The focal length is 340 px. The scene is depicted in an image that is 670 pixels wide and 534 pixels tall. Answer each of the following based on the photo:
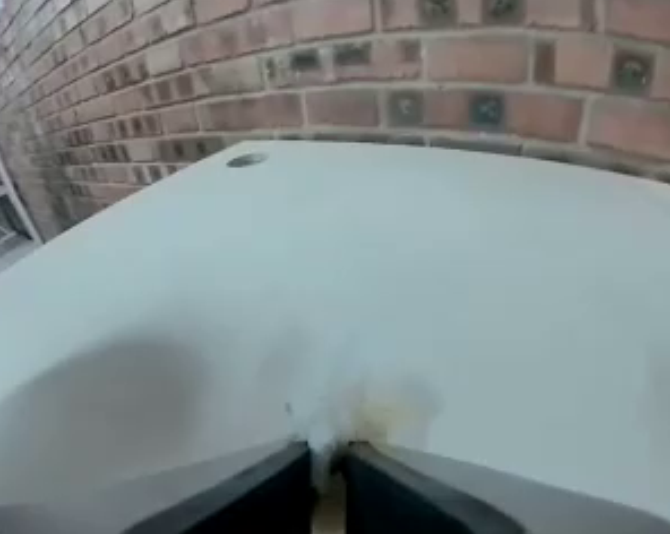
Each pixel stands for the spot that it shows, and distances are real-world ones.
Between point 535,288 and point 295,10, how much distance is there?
44.0cm

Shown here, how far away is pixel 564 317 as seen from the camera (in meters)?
0.156

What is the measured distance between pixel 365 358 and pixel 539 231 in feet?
0.539

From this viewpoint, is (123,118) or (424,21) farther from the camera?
(123,118)

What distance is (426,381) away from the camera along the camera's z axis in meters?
0.138

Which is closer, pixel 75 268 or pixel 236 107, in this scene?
pixel 75 268

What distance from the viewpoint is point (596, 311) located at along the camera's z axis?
156 mm

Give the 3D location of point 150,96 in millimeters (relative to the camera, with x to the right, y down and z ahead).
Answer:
(-371, -349, 602)

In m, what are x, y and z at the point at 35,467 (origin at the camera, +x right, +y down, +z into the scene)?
(-0.136, 0.091, 0.110)

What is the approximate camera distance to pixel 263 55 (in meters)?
0.447

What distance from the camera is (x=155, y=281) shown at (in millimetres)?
224

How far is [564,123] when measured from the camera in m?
0.317

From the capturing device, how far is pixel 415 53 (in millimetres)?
356

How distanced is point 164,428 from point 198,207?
245 millimetres

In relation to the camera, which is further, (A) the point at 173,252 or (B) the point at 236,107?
(B) the point at 236,107

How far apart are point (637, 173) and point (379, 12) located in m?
0.343

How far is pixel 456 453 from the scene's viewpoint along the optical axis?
11.0 cm
